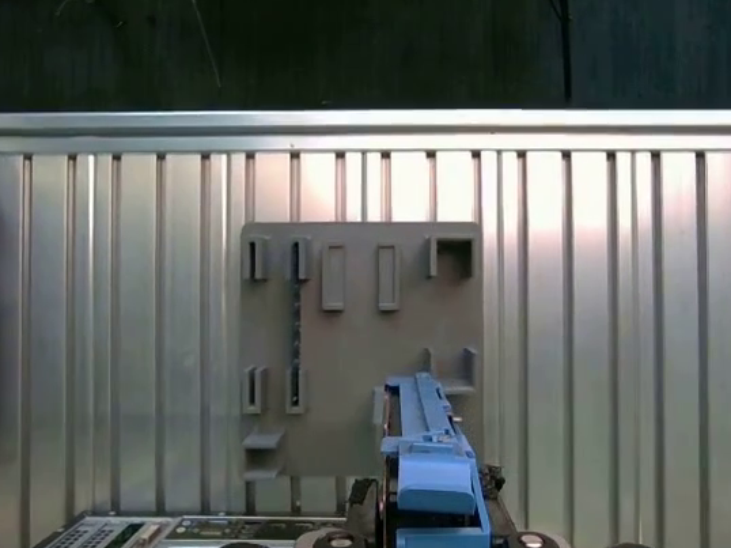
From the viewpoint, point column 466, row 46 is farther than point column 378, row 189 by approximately 81.2 cm.
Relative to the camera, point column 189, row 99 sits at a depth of 131.7 cm.
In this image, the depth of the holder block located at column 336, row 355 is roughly 45.8 cm.
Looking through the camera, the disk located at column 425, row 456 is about 13.6 cm away.
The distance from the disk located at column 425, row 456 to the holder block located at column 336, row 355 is 32.6 cm.
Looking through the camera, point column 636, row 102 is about 126.4 cm away.
